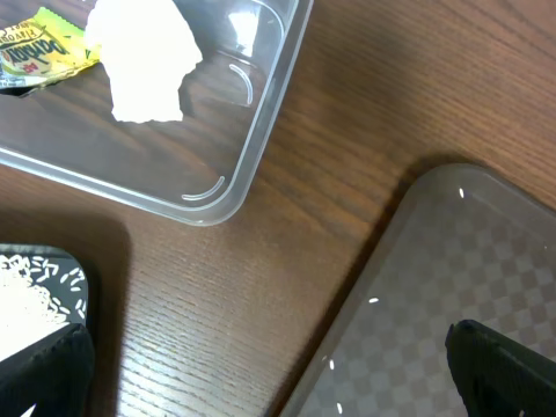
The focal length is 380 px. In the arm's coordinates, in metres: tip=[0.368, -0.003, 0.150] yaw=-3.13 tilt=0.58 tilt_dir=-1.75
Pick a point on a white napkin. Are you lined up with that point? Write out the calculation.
White napkin: pixel (138, 28)
Going straight down, the gripper lands at: (240, 286)
Error right in the picture ≈ -0.065 m
Error up in the picture ≈ 0.153 m
Picture right, in the arm's axes = (cos(yaw), sin(yaw)) = (cos(-3.13), sin(-3.13)) = (-1.000, -0.012)
Picture up, in the arm's axes = (-sin(yaw), cos(yaw)) = (0.012, -1.000)
Move = error right * picture right + error up * picture up = -0.065 * (-1.000, -0.012) + 0.153 * (0.012, -1.000) = (0.067, -0.152) m
Target = tip + move = (0.368, -0.003) + (0.067, -0.152) = (0.435, -0.155) m
Distance to move = sqrt(0.067^2 + (-0.152)^2) = 0.166 m
Lined up (within 0.02 m)? 0.166 >= 0.02, so no
